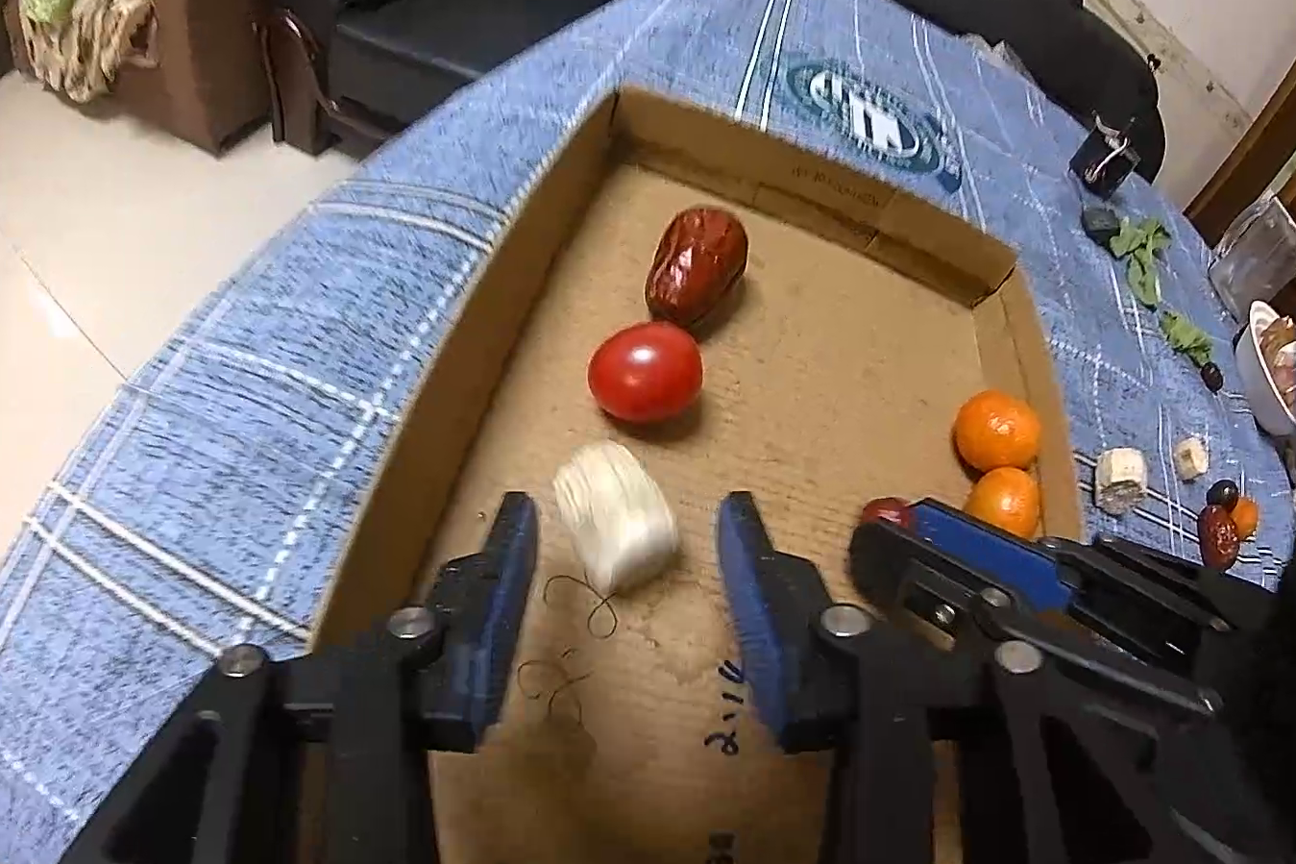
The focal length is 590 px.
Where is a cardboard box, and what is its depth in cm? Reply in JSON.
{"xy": [874, 311], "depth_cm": 23.7}
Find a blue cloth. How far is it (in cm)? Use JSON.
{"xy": [191, 529], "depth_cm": 12.1}
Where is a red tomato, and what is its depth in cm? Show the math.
Pixel: (645, 372)
Edges: (588, 372), (701, 372)
Size in pixels = 701 - 588 = 113 px
True size ≈ 3.2 cm
Distance = focal length * true size / size in pixels = 590 * 3.2 / 113 = 16.7 cm
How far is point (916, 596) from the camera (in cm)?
12.5
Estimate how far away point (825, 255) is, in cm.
25.0
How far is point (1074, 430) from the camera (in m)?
0.24
